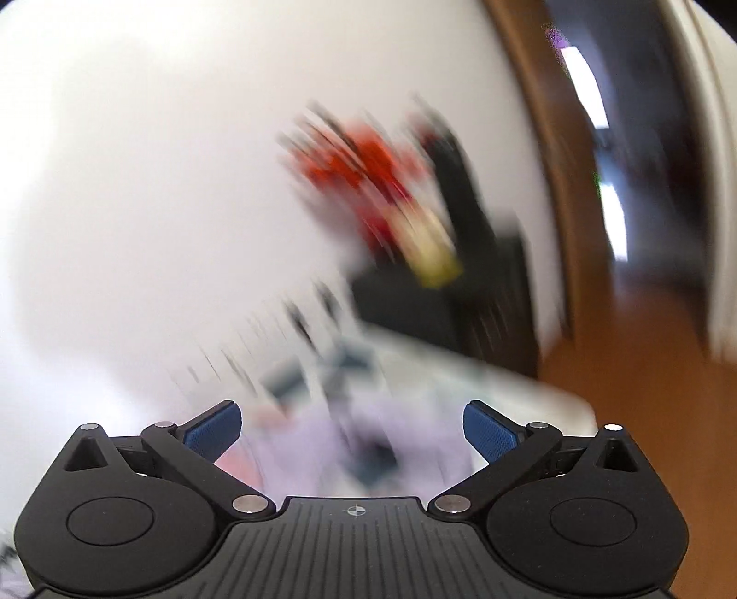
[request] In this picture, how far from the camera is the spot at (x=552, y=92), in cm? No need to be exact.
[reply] 110 centimeters
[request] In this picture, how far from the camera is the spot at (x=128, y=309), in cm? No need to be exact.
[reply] 58 centimeters
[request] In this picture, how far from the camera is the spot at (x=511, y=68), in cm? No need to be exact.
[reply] 105 centimeters
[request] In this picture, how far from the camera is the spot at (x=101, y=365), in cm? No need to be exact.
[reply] 56 centimeters
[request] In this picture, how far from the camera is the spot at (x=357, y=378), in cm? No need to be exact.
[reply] 65 centimeters
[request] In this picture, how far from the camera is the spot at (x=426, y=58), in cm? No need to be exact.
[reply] 84 centimeters
